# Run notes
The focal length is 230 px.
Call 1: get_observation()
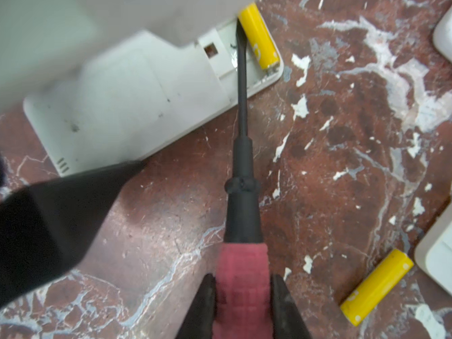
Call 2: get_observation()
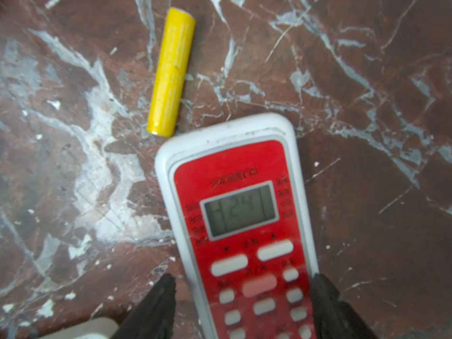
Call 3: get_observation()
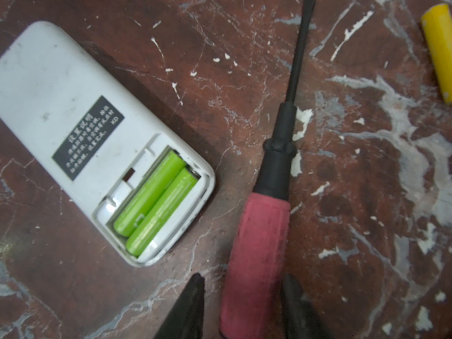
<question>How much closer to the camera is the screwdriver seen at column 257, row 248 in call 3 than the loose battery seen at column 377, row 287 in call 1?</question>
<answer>27 mm</answer>
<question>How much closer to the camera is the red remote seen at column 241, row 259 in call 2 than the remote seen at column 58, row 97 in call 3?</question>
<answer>25 mm</answer>
